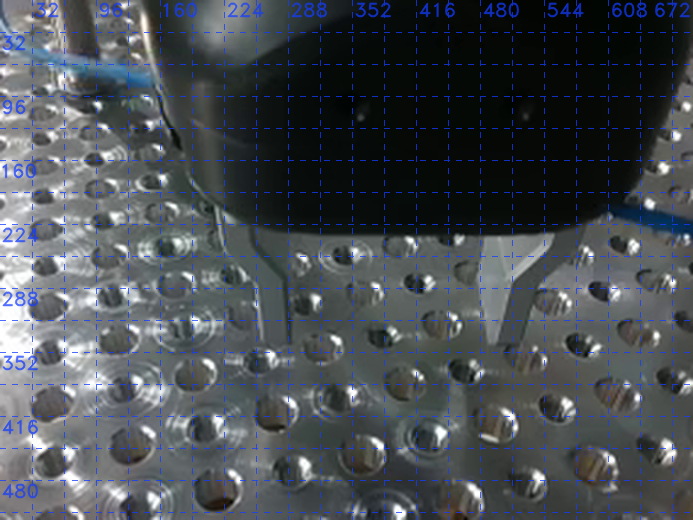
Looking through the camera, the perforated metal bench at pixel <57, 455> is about 14.1 cm away.
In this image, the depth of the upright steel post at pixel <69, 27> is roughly 22.2 cm.
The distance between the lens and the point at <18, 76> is 24.4 cm.
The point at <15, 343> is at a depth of 16.1 cm.
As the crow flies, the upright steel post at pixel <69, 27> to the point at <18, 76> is 3.5 cm.
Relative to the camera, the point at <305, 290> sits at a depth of 17.7 cm.
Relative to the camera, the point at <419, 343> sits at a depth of 16.5 cm.
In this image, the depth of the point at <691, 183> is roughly 21.5 cm.
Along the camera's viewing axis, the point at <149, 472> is 13.9 cm out.
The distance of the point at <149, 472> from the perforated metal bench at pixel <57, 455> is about 1.9 cm.
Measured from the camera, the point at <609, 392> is 15.8 cm away.
